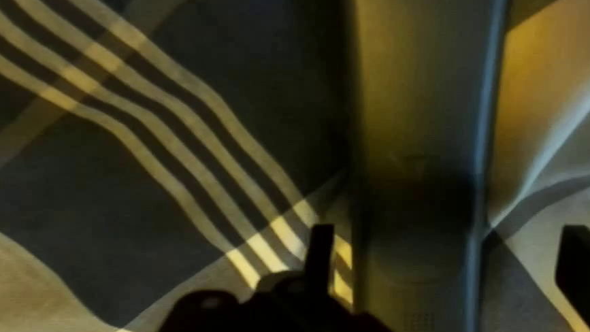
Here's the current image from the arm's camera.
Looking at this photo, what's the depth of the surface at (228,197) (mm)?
182 millimeters

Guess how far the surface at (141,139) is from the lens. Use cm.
17.7 centimeters

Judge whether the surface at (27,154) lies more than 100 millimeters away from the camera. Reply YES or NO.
YES

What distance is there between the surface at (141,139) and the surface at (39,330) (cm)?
10.2 centimeters

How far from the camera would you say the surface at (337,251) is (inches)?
7.3 inches

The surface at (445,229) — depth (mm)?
162 millimeters

